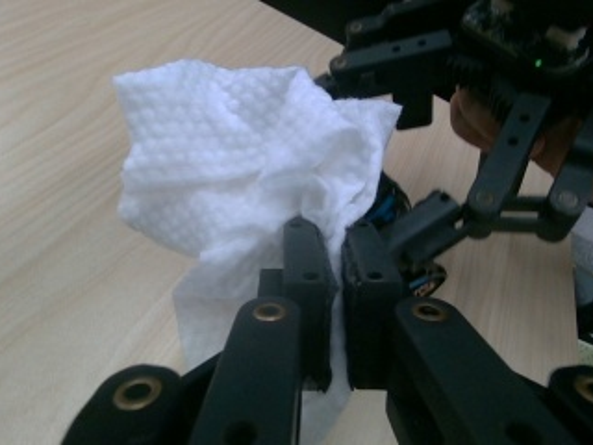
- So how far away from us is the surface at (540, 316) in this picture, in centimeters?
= 27.1
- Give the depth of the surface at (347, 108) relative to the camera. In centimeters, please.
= 11.7
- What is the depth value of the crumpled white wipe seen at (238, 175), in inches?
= 4.3
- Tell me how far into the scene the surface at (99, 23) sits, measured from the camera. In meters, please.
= 0.318
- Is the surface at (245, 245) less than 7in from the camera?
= Yes.
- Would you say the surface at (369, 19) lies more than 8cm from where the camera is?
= Yes.
